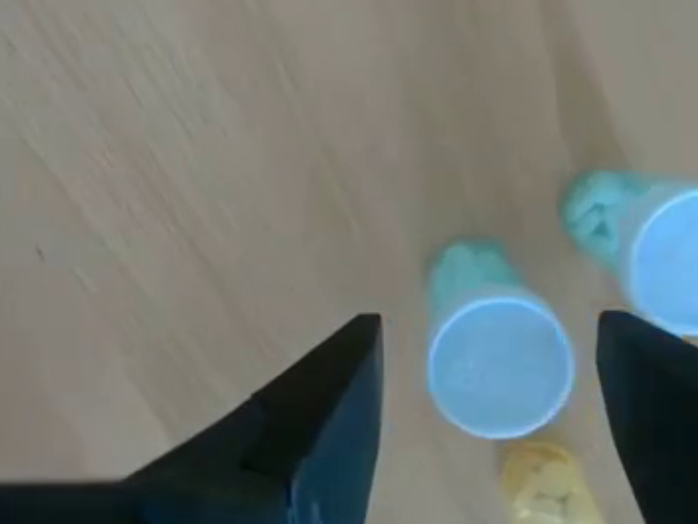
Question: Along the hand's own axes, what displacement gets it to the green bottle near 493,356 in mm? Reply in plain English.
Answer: Should be 1 mm to the right, 1 mm down and 2 mm back.

